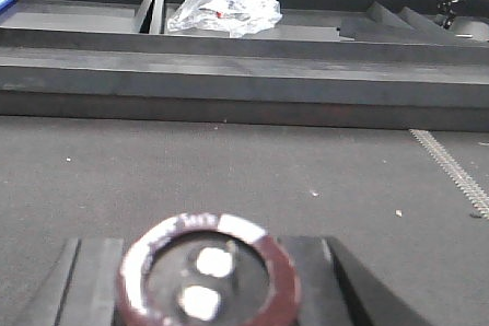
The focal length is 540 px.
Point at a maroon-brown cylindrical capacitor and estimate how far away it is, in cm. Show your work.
Pixel: (208, 292)
Edges: (118, 311), (297, 311)
Size in pixels = 297 − 118 = 179 px
Physical size ≈ 2.7 cm
Depth = focal length × physical size / size in pixels = 540 × 2.7 / 179 = 8.1 cm
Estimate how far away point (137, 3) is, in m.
1.69
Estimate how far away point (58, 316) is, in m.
0.09
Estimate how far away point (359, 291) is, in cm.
9.2
